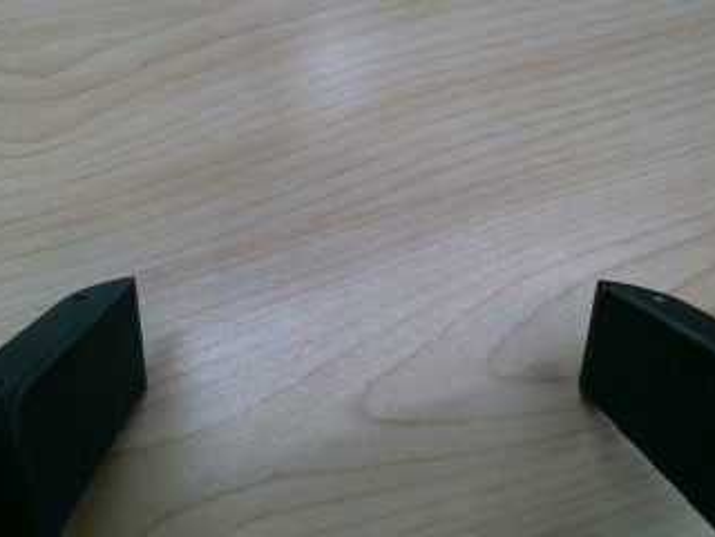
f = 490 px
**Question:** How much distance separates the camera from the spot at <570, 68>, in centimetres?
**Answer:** 14.8 cm from the camera.

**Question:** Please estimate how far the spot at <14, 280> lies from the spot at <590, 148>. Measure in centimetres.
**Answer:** Straight line: 14.6 cm.

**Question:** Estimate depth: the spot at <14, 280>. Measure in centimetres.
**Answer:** The depth is 10.3 cm.

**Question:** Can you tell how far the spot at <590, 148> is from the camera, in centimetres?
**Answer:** It's 13.4 cm away.

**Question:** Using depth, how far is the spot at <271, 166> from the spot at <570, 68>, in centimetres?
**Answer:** About 9.4 cm, straight-line.

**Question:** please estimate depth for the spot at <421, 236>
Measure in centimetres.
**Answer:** Maybe 11.7 cm.

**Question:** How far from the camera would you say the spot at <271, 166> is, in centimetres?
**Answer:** The camera is 12.3 cm from the spot at <271, 166>.

